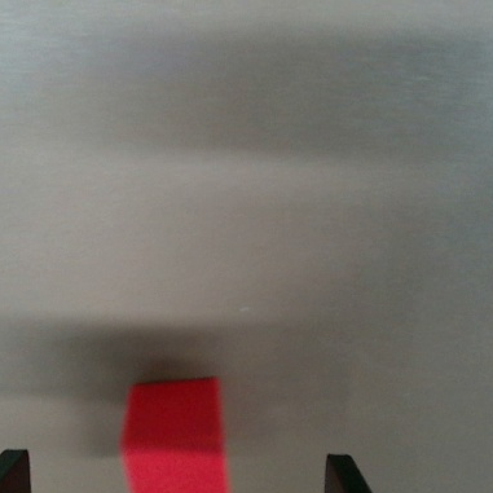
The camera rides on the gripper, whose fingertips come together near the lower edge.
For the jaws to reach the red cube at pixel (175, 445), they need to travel 0.1cm left, 1.3cm up and 0.2cm forward.
